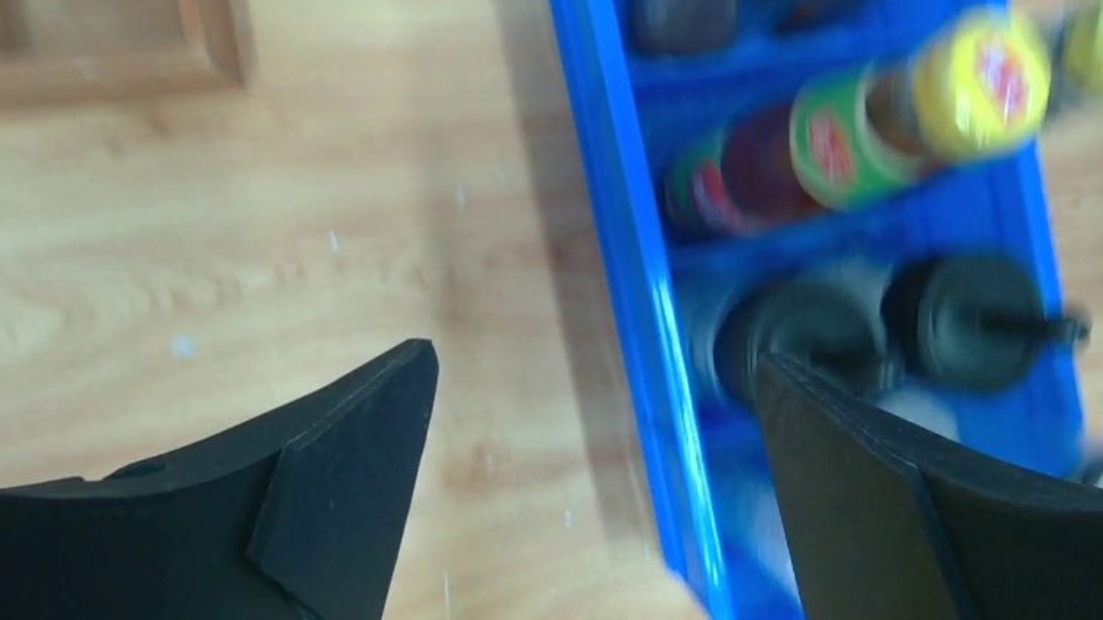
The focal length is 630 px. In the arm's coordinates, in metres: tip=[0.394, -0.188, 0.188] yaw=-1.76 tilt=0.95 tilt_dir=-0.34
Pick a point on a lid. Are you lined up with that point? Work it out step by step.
Lid: pixel (983, 68)
Spot straight below the gripper: (523, 338)
Gap right in the picture ≈ 0.089 m
Gap up in the picture ≈ 0.072 m
Picture right, in the arm's axes = (cos(yaw), sin(yaw)) = (cos(-1.76), sin(-1.76)) = (-0.188, -0.982)
Picture up, in the arm's axes = (-sin(yaw), cos(yaw)) = (0.982, -0.188)
Move = gap right * picture right + gap up * picture up = 0.089 * (-0.188, -0.982) + 0.072 * (0.982, -0.188) = (0.054, -0.101) m
Target = tip + move = (0.394, -0.188) + (0.054, -0.101) = (0.448, -0.289) m
Distance to move = sqrt(0.054^2 + (-0.101)^2) = 0.115 m
Lined up (within 0.02 m)? 0.115 >= 0.02, so no
